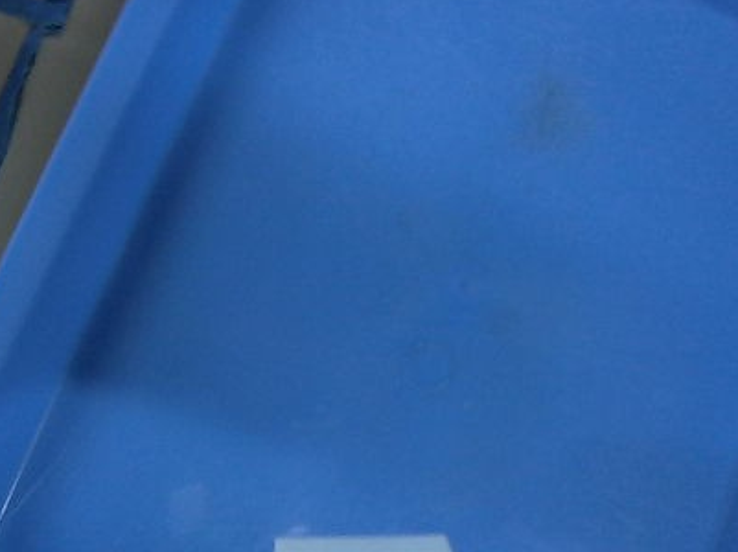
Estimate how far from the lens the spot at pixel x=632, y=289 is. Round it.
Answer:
Relative to the camera, the spot at pixel x=632, y=289 sits at a depth of 28 cm.
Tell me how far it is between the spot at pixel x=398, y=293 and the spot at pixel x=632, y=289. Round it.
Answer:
Taking depth into account, the spot at pixel x=398, y=293 and the spot at pixel x=632, y=289 are 8 cm apart.
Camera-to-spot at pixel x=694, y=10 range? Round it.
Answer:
The range from the camera to the spot at pixel x=694, y=10 is 30 cm.
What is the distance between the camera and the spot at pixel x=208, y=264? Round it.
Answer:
The spot at pixel x=208, y=264 is at a depth of 27 cm.
